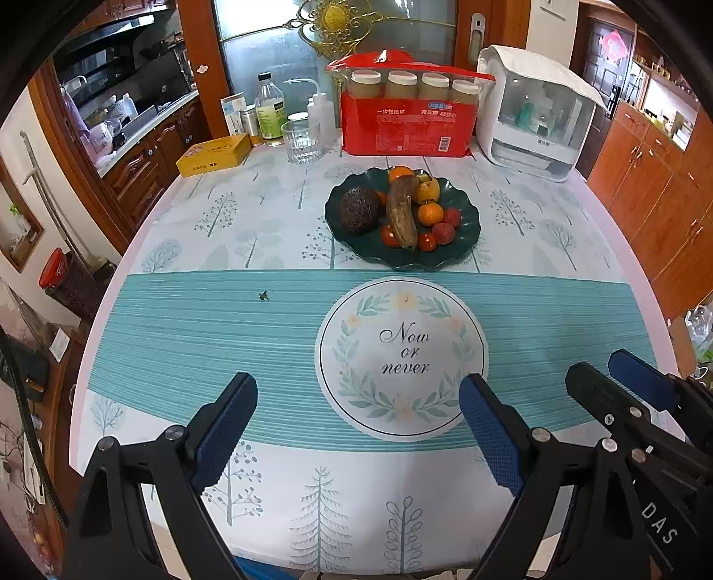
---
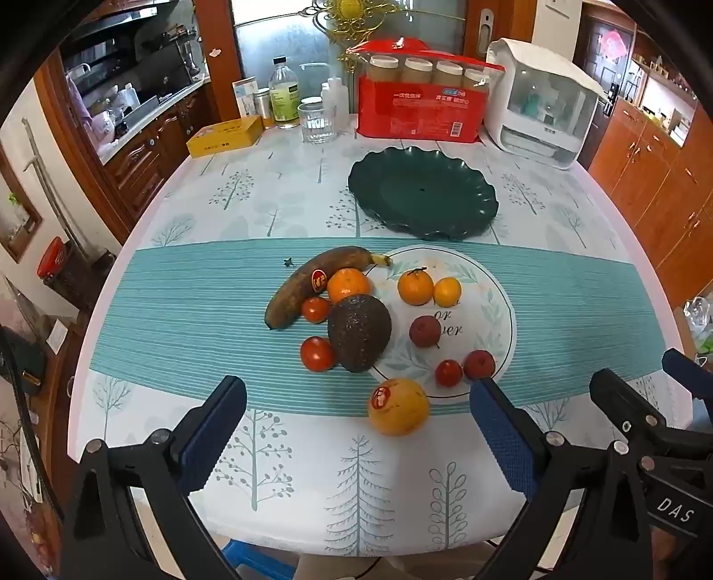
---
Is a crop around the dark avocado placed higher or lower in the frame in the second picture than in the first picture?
lower
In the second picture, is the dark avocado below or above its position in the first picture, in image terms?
below
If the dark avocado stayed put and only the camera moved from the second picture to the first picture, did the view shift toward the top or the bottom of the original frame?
the bottom
